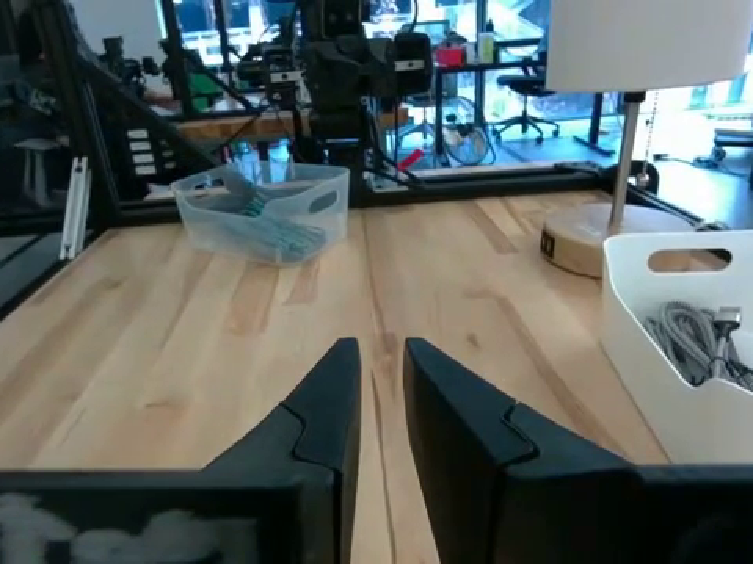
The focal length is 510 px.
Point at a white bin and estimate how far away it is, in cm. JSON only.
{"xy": [276, 221], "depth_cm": 55.2}
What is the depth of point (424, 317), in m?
0.448
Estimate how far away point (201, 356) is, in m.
0.418
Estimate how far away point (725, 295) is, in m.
0.375
